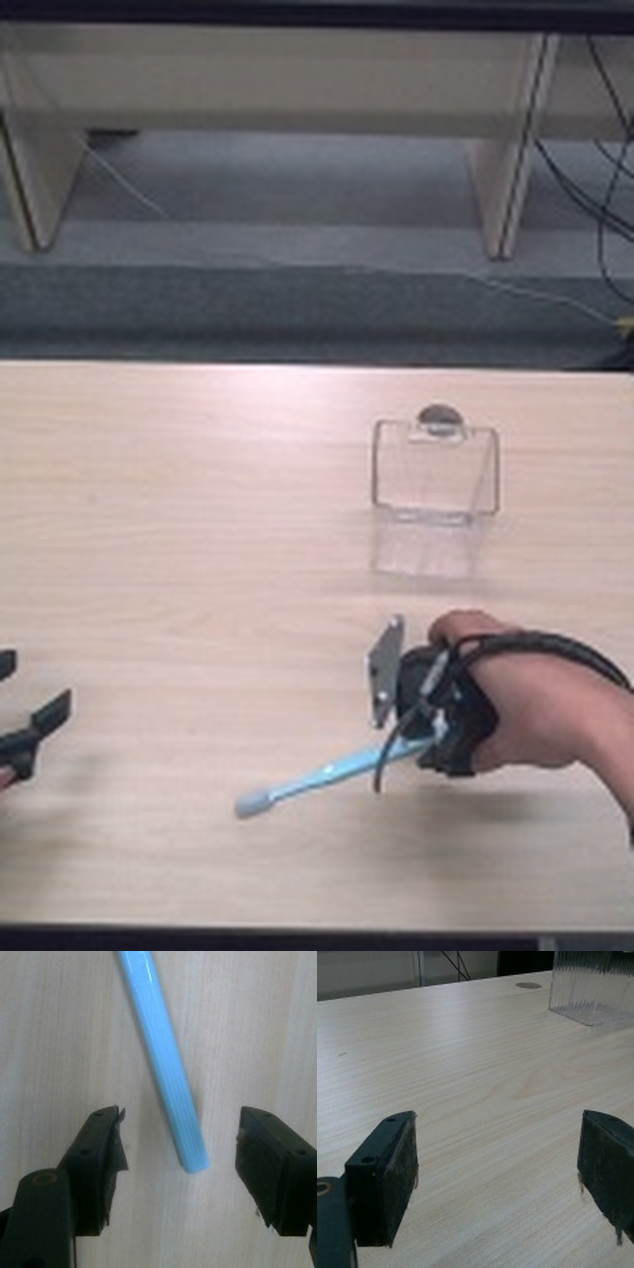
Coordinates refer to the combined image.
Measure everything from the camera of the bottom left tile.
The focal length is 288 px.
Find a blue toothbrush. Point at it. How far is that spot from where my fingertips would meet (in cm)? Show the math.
Where the fingertips would meet: pixel (175, 1126), depth ≈ 11.2 cm
Blue toothbrush: pixel (164, 1061), depth ≈ 12.8 cm
Forward = object depth − fingertip depth = 12.8 − 11.2 = 1.6 cm
Right of the fingertips ≈ -0.4 cm
Down from the fingertips ≈ -2.8 cm
Total distance = √(forward² + right² + down²) = √(1.6² + (-0.4)² + (-2.8)²) = 3.2 cm
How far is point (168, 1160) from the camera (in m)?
0.146
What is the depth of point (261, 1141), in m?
0.082
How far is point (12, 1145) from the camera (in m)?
0.135
